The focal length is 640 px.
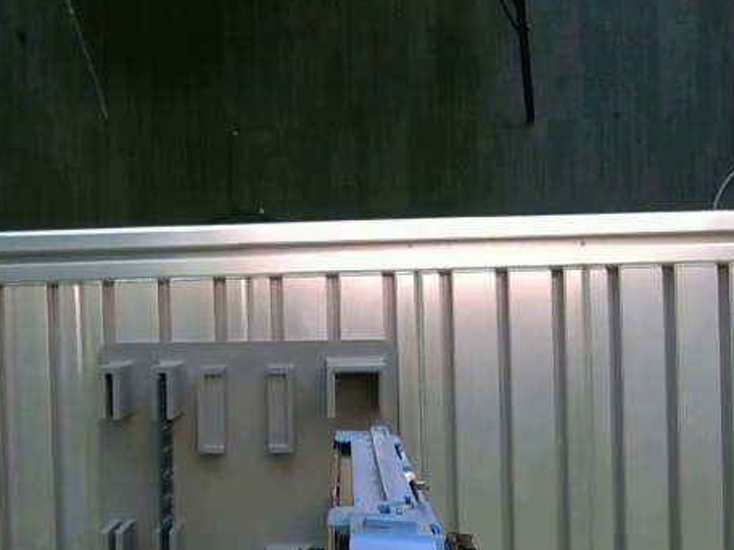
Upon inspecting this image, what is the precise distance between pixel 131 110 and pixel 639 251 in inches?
43.14

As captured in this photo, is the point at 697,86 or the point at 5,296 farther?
the point at 697,86

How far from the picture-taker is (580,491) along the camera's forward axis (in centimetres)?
44.8

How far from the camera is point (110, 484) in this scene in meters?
0.428

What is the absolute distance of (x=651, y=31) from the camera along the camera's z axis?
4.364 ft

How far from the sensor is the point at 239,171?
1.272 m

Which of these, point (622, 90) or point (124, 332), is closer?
point (124, 332)

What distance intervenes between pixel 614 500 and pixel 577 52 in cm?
108.9

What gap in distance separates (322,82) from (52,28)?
1.825 ft

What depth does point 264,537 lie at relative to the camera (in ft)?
1.405

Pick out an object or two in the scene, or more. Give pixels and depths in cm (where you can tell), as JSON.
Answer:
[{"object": "grey holder plate", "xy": [247, 480], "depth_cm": 42.9}, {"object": "disk", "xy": [382, 504]}]

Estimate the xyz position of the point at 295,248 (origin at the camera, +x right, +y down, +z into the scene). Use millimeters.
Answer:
(-51, -18, 451)

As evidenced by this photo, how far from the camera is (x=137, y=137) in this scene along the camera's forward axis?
1268mm

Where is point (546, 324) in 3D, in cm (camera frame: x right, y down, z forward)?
(12.6, 3.5, 45.3)

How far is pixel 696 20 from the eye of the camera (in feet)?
4.389

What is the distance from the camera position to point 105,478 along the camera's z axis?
42.8cm

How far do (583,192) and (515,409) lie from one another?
94.9 centimetres
